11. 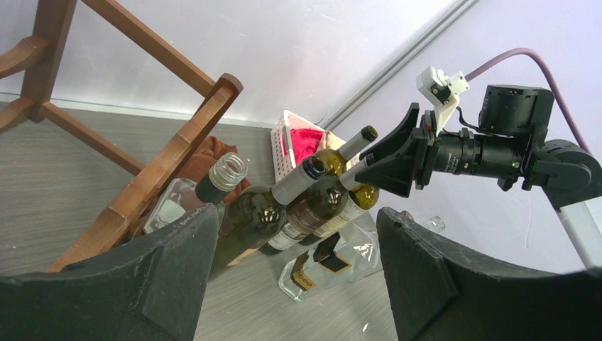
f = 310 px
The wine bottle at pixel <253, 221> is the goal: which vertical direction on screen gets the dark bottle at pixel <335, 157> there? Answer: Down
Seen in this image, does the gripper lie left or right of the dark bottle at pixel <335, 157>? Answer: Left
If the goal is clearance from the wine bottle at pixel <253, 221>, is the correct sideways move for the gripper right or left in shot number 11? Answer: Right
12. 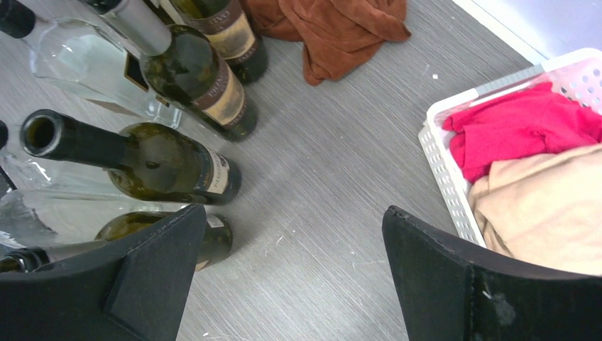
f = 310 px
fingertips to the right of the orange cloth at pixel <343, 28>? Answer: No
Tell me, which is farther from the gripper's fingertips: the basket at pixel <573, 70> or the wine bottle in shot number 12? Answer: The basket
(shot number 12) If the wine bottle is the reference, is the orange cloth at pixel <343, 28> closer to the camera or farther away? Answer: Farther
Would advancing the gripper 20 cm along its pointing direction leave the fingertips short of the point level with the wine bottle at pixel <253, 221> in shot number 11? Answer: No
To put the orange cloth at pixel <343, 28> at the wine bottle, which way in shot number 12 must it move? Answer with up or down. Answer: Down
